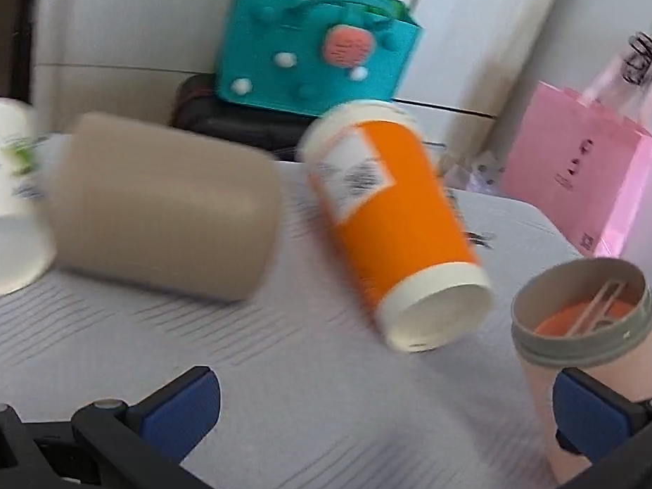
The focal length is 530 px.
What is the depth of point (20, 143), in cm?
20.3
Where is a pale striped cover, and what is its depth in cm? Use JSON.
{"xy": [23, 378], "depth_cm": 17.5}
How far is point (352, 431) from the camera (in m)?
0.222
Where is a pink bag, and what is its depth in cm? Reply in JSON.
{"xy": [579, 181], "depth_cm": 91.6}
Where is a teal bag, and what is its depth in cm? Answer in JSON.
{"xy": [312, 25], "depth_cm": 70.1}
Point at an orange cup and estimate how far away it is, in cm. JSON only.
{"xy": [396, 223], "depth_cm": 26.3}
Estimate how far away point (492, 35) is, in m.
1.070
